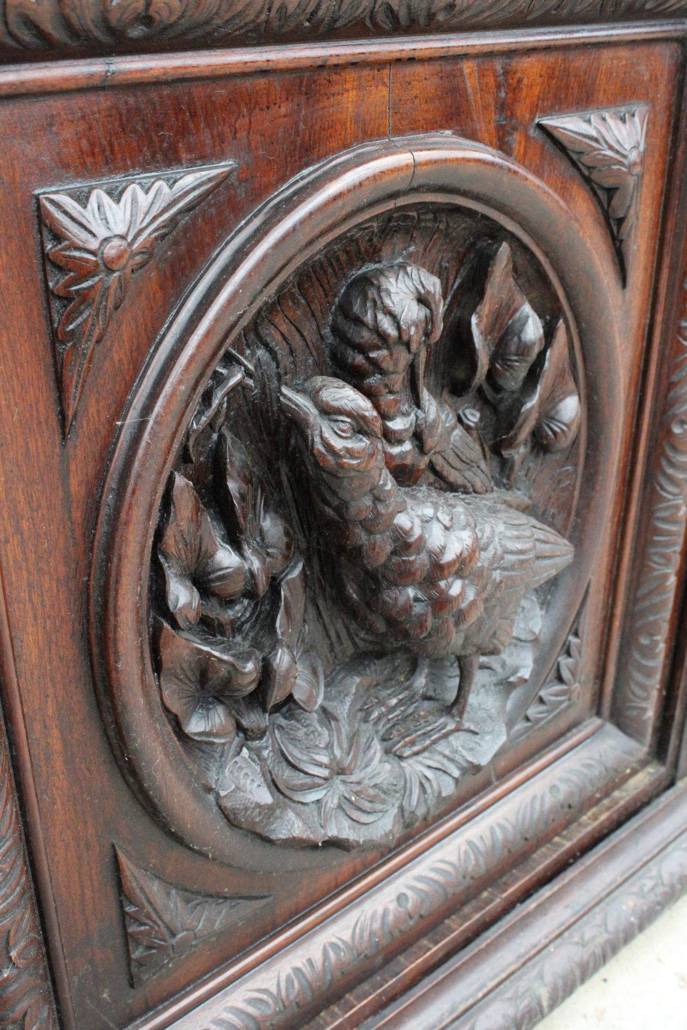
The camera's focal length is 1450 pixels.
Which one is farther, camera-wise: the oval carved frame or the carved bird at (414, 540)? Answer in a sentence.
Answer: Checking the oval carved frame against the carved bird at (414, 540), the farther from the camera turns out to be the carved bird.
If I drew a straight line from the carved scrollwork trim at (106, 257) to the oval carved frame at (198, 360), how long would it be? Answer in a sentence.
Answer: distance from the carved scrollwork trim at (106, 257) to the oval carved frame at (198, 360) is roughly 61 millimetres
